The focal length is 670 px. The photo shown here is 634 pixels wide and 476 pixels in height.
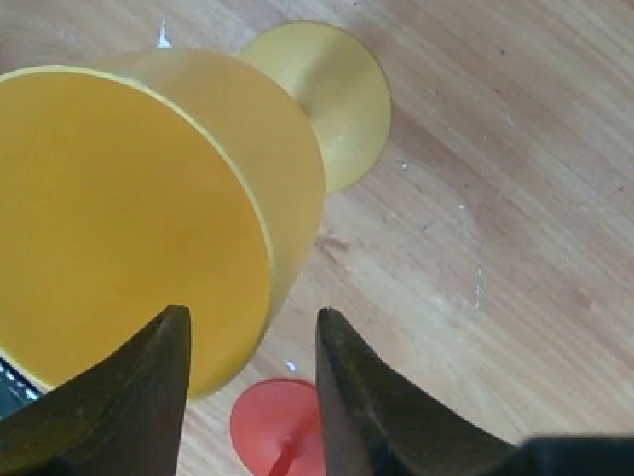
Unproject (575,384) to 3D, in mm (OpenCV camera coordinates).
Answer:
(114, 65, 299)

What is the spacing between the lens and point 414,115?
276 millimetres

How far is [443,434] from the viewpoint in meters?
0.080

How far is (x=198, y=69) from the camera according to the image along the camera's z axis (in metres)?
0.143

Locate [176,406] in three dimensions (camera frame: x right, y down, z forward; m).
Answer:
(-0.027, 0.033, 0.126)

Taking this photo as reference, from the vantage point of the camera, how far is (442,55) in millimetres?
265

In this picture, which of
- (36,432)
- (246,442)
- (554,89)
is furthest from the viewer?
(246,442)

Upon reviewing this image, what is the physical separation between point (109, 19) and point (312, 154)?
0.573ft

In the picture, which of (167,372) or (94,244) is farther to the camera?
(94,244)

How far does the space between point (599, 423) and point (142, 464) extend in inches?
10.28

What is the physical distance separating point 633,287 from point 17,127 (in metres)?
0.240

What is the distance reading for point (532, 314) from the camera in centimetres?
29.3

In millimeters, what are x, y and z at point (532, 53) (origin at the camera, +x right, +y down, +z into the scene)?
(82, -70, 256)

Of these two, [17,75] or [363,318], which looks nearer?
[17,75]

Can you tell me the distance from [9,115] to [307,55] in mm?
155

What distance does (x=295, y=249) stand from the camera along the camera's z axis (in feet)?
0.488

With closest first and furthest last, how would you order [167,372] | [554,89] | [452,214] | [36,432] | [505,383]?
[36,432]
[167,372]
[554,89]
[452,214]
[505,383]

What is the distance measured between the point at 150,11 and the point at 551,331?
225mm

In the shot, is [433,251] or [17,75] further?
[433,251]

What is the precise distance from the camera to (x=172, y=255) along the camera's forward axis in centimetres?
19.0

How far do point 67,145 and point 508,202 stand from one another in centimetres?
18.1

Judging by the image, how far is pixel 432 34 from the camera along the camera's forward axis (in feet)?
0.863

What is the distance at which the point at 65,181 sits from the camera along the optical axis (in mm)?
173
